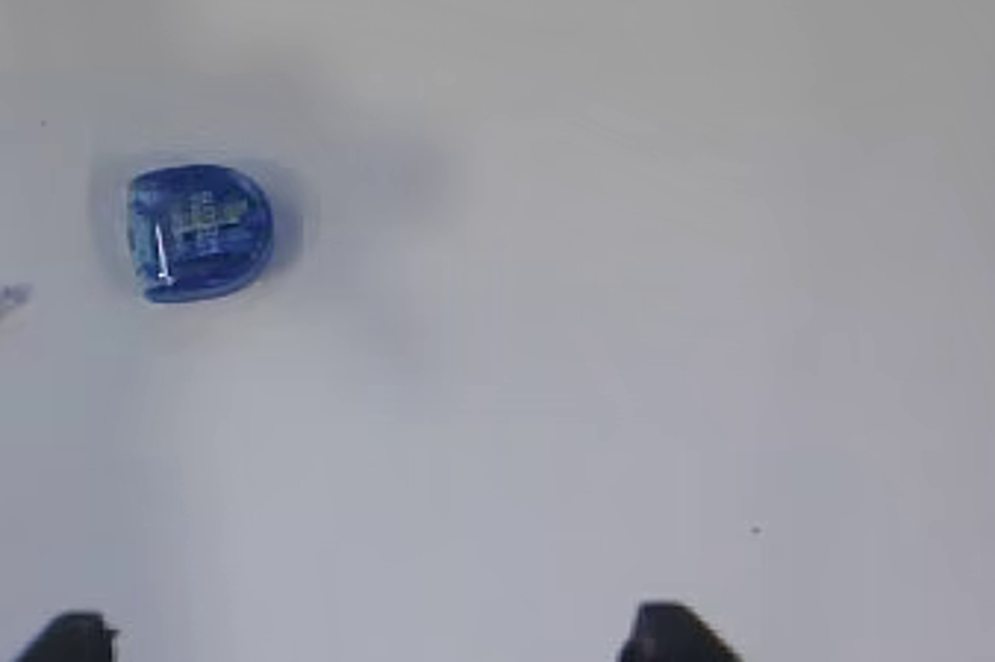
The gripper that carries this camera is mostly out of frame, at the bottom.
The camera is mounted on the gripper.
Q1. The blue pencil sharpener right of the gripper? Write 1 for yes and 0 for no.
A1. 0

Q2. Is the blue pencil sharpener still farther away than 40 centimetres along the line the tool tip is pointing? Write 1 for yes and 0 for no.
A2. 0

